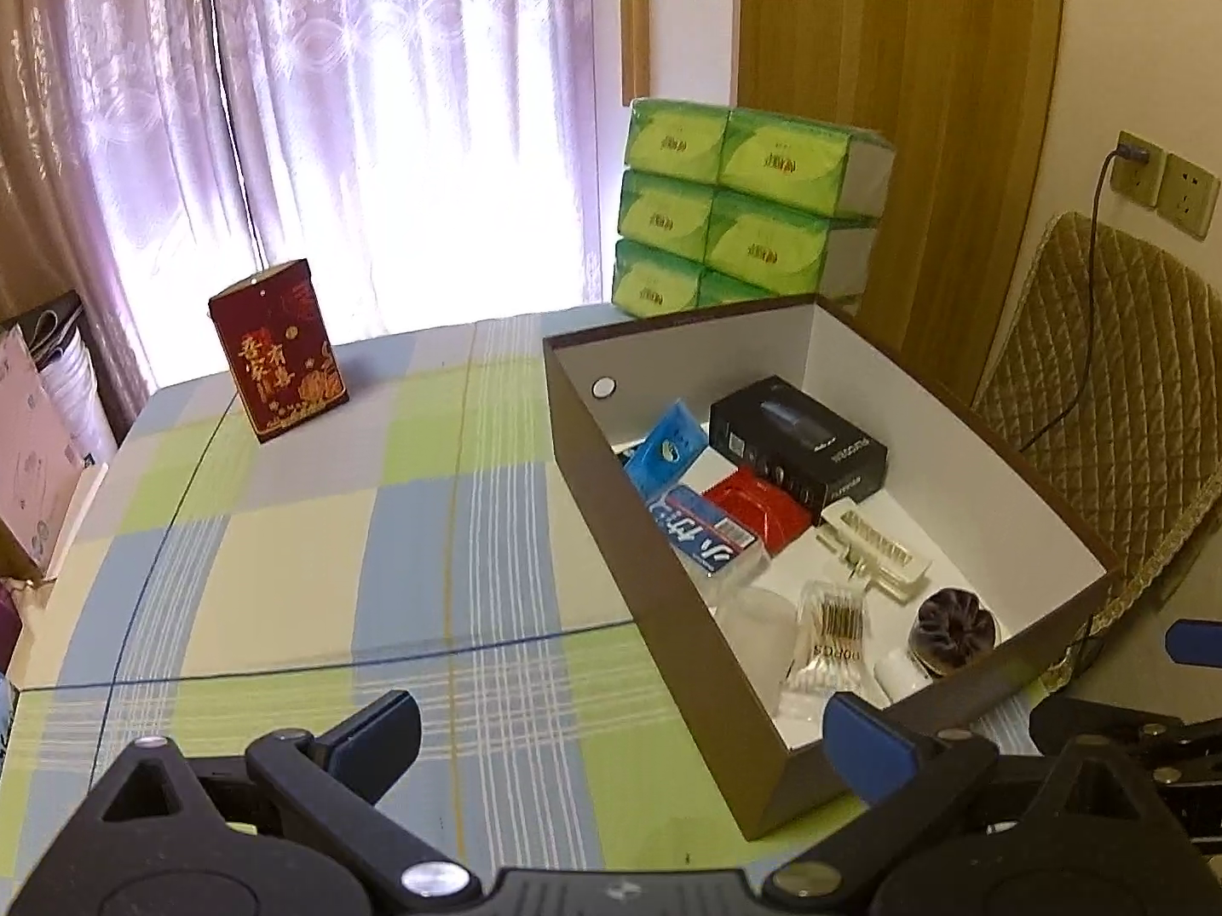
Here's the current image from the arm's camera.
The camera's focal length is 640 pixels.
- With the origin at the dark scrunchie and x increasing to the right in the image, is the red packet near column 760, row 506's x coordinate negative or positive?
- negative
- Suppose the dark scrunchie is centered in the frame; which way should the camera turn to center the red packet near column 760, row 506 instead, right or left?
- left
- If I poke the black carton near column 798, row 446 on its left side, will it slide toward the centre of the photo?
- no
- To hold on to the red gift box near column 279, row 353 with a single half-width crop, which side should I cut away, left or right?
- right
